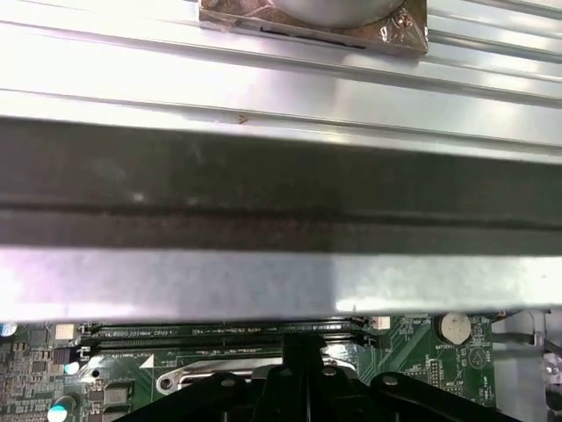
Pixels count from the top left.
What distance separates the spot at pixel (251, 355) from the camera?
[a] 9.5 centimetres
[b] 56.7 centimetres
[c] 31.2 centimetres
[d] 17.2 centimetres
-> [d] 17.2 centimetres
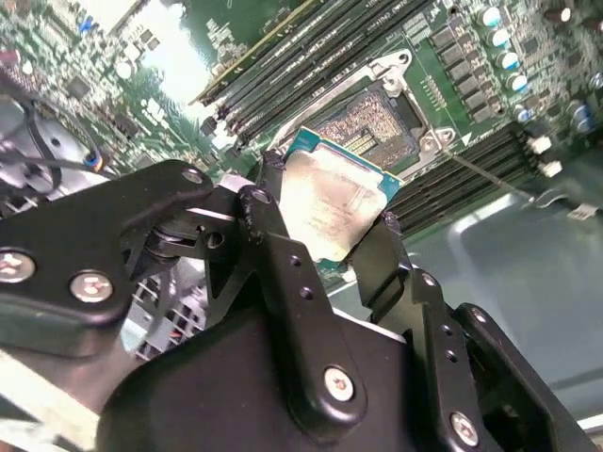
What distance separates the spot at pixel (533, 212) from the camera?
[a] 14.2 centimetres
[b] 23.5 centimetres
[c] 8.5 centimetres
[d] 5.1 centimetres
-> [b] 23.5 centimetres
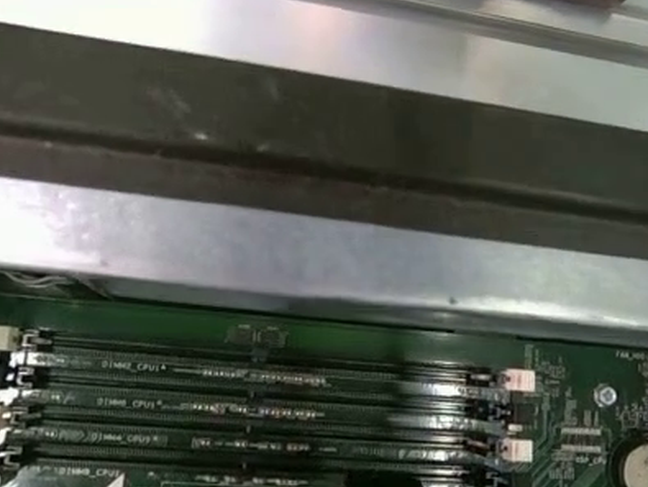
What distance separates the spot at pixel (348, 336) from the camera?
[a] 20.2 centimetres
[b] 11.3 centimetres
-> [a] 20.2 centimetres
